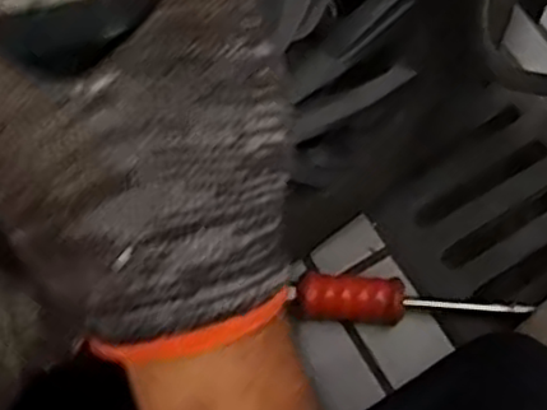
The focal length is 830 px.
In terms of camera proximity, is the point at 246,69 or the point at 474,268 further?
the point at 474,268

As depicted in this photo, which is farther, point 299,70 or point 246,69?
point 299,70

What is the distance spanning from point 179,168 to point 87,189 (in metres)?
0.024

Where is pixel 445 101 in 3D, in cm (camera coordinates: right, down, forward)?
(17.2, -10.4, 81.3)

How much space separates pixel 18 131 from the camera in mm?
225

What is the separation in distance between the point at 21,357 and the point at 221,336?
0.230ft

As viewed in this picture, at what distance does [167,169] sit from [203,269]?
0.108 ft

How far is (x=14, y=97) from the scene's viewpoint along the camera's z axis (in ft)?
0.735

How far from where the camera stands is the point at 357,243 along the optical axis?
956 mm

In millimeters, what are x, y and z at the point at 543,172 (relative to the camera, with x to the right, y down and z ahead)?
(321, -38, 956)

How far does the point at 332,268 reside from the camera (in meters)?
0.961

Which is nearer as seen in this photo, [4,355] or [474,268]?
[4,355]

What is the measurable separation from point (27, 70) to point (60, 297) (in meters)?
0.065

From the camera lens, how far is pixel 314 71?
2.122 ft

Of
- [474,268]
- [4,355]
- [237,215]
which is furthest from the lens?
[474,268]

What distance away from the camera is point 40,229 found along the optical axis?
0.236 metres

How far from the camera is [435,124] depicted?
851mm

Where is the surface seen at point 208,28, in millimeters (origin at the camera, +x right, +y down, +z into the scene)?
(-18, -49, 231)

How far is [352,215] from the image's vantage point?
36.25 inches

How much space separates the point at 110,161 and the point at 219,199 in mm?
33

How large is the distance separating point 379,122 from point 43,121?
58.1 centimetres

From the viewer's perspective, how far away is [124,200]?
232mm

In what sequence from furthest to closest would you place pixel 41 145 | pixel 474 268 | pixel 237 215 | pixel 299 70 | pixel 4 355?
pixel 474 268, pixel 299 70, pixel 4 355, pixel 237 215, pixel 41 145
